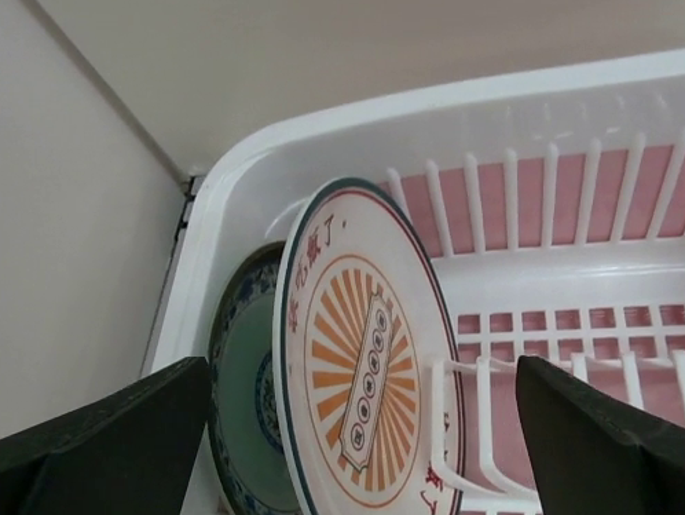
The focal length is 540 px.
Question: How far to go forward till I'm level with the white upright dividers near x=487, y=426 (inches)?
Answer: Roughly 1.7 in.

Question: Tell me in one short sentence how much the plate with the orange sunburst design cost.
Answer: The photo can't show what that plate cost, so I can't tell.

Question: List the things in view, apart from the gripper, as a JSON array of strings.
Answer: ["white plastic dish rack", "plate with a printed design", "green dish with a patterned rim", "pink surface", "pale wall"]

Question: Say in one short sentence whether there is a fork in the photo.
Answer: No, there is no fork in view.

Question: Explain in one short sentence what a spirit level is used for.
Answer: A spirit level is used to check whether a surface is perfectly horizontal or vertical.

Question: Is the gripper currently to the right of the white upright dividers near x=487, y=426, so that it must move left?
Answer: No.

